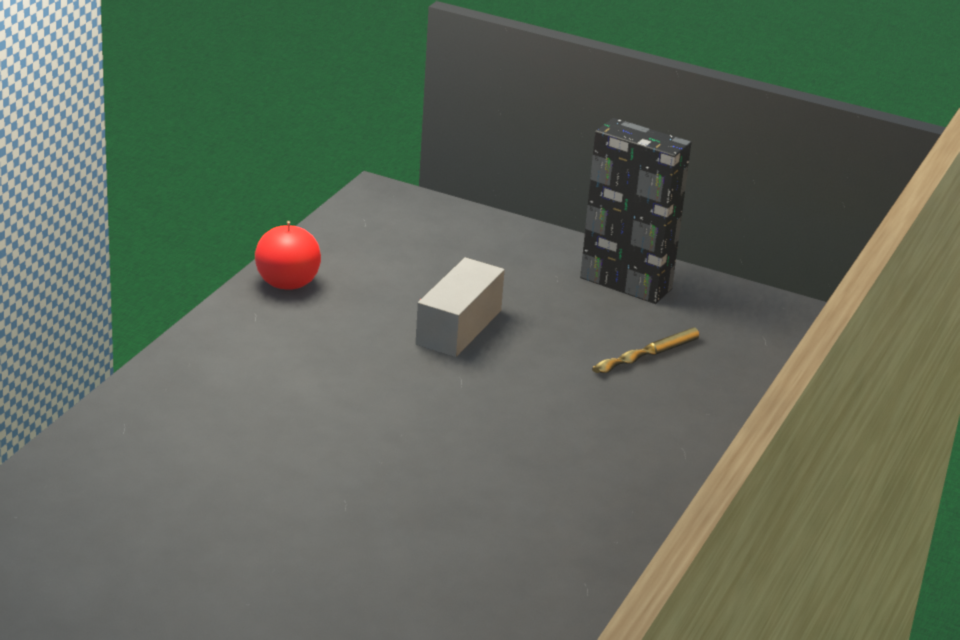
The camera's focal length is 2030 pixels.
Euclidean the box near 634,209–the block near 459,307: 0.21 m
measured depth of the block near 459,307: 1.91 m
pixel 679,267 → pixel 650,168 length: 0.17 m
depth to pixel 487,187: 2.39 m
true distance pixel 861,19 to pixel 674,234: 3.30 m
